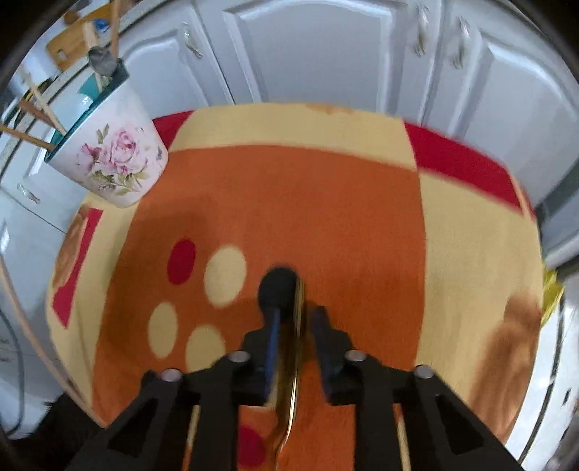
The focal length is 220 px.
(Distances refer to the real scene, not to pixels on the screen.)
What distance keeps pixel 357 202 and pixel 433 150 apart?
100 mm

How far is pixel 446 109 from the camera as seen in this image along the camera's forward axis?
28.6cm

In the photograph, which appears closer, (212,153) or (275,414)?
(275,414)

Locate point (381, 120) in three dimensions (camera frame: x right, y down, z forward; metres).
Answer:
(0.087, -0.132, 0.173)

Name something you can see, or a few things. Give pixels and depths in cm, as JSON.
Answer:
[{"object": "gold fork", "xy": [294, 366], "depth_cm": 11.6}, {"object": "small table", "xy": [470, 254], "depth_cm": 12.0}]

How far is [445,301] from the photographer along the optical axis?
114mm

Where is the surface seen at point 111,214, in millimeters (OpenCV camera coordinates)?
(-213, -50, 197)

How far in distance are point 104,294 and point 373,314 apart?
0.23m

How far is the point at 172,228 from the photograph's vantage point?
0.17 metres

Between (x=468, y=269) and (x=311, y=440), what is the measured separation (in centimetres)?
14.8

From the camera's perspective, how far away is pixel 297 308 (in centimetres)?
12.8

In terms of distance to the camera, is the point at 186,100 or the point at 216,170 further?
the point at 186,100

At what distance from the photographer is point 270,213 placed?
0.15 meters

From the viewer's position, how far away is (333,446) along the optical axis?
95 mm

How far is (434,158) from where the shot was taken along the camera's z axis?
15.1cm

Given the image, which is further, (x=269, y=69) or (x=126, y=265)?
(x=269, y=69)

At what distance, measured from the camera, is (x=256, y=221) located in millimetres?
155

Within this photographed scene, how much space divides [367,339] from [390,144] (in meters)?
0.16
